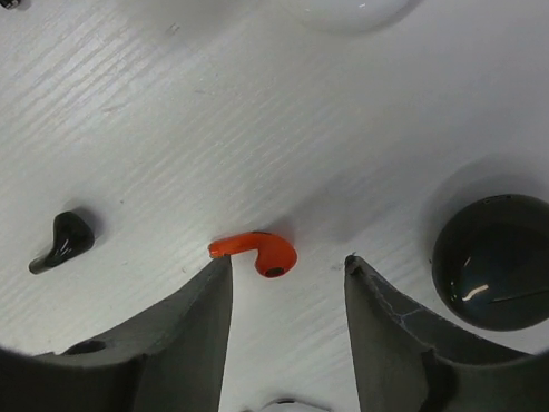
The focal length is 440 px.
Say the depth of the small red stemmed plastic earbud. Answer in centimetres.
Answer:
About 15.7 centimetres
At which pixel can you see the glossy black round puck, and how far away, in centimetres?
Answer:
(506, 262), 13.6 centimetres
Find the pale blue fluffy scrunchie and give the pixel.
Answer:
I can't find the pale blue fluffy scrunchie in this picture.
